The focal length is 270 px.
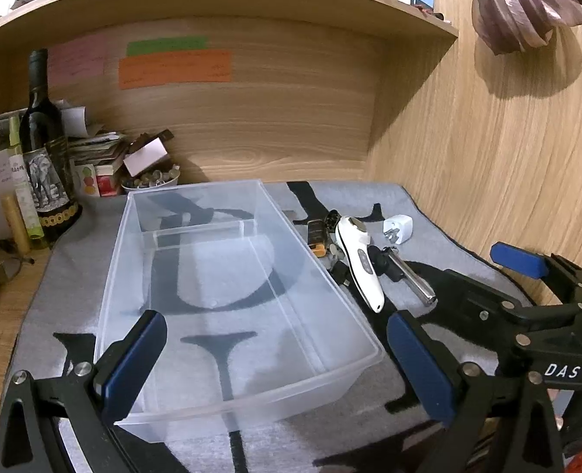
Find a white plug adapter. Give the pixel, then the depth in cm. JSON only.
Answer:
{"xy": [396, 226], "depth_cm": 37.0}

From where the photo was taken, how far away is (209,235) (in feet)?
1.081

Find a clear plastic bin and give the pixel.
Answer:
[353, 318]

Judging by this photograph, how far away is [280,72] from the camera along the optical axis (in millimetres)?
431

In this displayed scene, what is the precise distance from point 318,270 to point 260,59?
41.5cm

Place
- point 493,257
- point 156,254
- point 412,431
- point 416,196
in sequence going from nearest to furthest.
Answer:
point 412,431 < point 493,257 < point 156,254 < point 416,196

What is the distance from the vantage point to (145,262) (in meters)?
0.278

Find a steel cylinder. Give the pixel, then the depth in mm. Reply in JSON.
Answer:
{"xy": [414, 277], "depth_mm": 297}

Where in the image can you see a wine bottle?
(44, 148)

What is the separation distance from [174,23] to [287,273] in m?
0.454

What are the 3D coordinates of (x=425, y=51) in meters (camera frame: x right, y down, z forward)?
(0.240, -0.320, 0.335)

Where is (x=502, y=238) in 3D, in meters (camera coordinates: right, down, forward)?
(0.301, 0.002, 0.288)

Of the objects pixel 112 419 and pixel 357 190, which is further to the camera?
pixel 357 190

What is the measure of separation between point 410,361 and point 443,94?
1.399 feet

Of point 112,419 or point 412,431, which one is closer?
point 112,419

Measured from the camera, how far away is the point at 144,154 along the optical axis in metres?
0.367

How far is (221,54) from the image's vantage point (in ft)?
1.240

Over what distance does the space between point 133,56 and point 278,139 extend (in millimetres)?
330

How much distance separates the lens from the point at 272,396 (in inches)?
4.40

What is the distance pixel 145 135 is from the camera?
0.371 m

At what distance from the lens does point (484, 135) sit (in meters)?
0.286
